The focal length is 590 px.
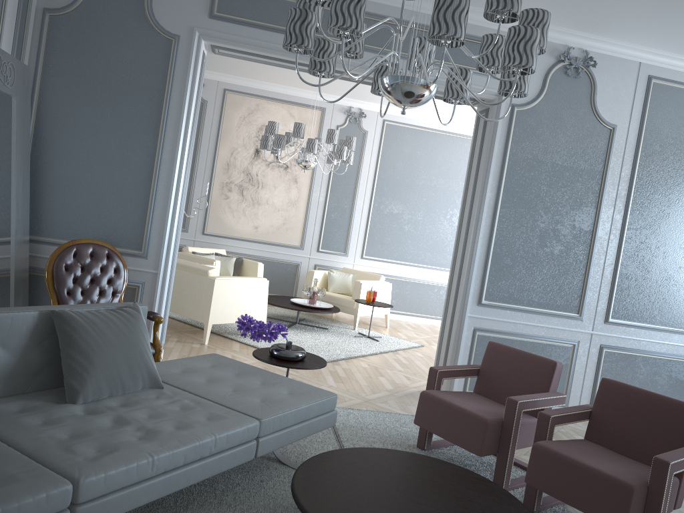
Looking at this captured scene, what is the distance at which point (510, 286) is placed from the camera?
4.25 m

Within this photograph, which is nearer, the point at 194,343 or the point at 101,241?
the point at 101,241

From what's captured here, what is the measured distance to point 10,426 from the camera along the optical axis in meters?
1.87

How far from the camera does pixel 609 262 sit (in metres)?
4.36

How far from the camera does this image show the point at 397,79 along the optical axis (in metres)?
2.22

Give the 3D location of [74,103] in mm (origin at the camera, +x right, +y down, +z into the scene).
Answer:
(-1672, -894, 3703)

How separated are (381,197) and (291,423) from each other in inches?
217

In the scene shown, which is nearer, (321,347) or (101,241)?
(101,241)

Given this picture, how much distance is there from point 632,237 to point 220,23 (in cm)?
328

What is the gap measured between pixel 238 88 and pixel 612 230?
484cm

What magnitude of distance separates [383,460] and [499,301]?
212cm

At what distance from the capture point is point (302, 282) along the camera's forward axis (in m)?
7.68

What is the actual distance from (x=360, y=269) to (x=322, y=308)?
168 centimetres

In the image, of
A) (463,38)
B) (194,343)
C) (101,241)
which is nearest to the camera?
(463,38)

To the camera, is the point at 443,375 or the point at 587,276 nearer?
the point at 443,375

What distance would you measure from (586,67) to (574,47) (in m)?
0.16

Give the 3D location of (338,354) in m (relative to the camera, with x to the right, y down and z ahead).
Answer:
(-0.03, 0.96, 5.26)

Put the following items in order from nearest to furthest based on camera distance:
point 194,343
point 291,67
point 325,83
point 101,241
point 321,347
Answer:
point 325,83, point 101,241, point 291,67, point 194,343, point 321,347

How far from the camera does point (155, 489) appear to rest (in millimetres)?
1851

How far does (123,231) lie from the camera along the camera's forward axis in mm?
3799

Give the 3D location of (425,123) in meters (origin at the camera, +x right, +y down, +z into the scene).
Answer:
(1.10, -1.61, 7.80)

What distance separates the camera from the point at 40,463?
5.54 feet

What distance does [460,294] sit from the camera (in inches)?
166
